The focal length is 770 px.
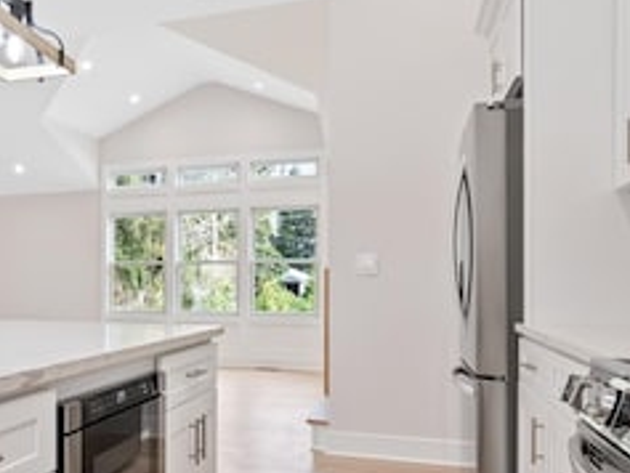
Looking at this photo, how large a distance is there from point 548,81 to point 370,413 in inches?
95.1

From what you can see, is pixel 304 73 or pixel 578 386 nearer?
pixel 578 386

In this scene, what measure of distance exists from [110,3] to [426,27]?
120 inches

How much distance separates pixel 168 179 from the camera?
10.3 metres

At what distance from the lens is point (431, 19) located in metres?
4.89

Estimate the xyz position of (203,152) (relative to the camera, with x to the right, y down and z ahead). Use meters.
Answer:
(-1.52, -1.11, 10.21)

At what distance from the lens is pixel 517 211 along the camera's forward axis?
10.7ft

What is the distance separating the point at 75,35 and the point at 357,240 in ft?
13.0

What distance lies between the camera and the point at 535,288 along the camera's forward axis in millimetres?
2968

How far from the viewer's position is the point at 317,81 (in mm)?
7850

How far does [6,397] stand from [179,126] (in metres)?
9.24

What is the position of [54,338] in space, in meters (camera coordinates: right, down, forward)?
(-0.72, 0.28, 2.01)

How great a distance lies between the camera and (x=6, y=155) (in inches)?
367

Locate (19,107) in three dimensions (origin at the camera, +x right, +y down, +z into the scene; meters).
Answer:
(-3.30, -1.47, 8.20)

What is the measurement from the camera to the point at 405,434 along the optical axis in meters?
4.74

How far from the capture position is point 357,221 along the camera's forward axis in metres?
4.89

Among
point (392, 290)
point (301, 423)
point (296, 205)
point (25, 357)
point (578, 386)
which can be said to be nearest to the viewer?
point (25, 357)

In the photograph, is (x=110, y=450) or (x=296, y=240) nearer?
(x=110, y=450)

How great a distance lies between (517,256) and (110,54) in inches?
233

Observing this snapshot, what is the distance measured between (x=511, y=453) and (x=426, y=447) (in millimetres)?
1545

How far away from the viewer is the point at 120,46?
25.9ft

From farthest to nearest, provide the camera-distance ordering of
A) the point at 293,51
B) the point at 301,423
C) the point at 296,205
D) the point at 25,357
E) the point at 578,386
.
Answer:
the point at 296,205, the point at 293,51, the point at 301,423, the point at 578,386, the point at 25,357

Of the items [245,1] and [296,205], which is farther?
[296,205]
